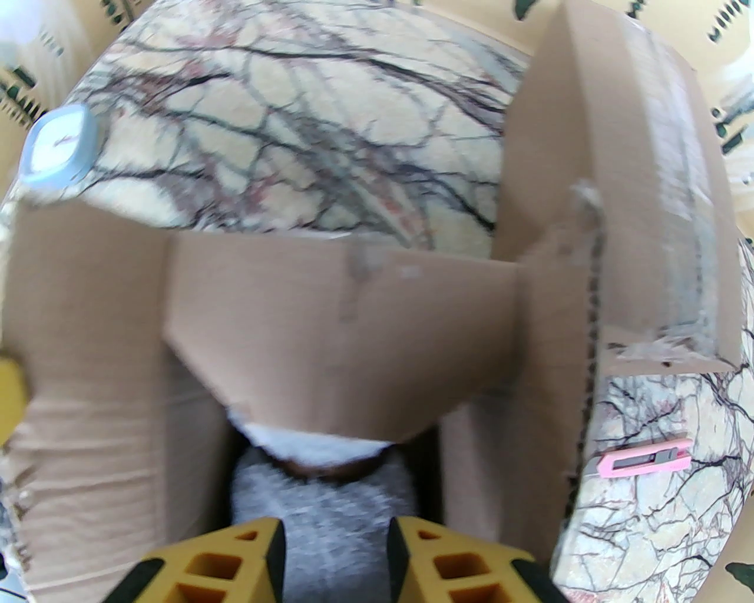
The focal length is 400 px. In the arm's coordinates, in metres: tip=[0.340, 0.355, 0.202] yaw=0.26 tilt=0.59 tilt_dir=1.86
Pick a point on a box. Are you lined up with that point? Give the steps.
Box: pixel (608, 109)
Where the gripper would land: (349, 435)
Error right in the picture ≈ 0.136 m
Error up in the picture ≈ 0.152 m
Picture right, in the arm's axes = (cos(yaw), sin(yaw)) = (cos(0.26), sin(0.26)) = (0.966, 0.257)
Picture up, in the arm's axes = (-sin(yaw), cos(yaw)) = (-0.257, 0.966)
Move = error right × picture right + error up × picture up = 0.136 × (0.966, 0.257) + 0.152 × (-0.257, 0.966) = (0.092, 0.182) m
Goal = tip + move = (0.340, 0.355) + (0.092, 0.182) = (0.432, 0.537) m
Length of the move = √(0.092² + 0.182²) = 0.204 m
Lined up (within 0.02 m)? 0.204 ≥ 0.02, so no
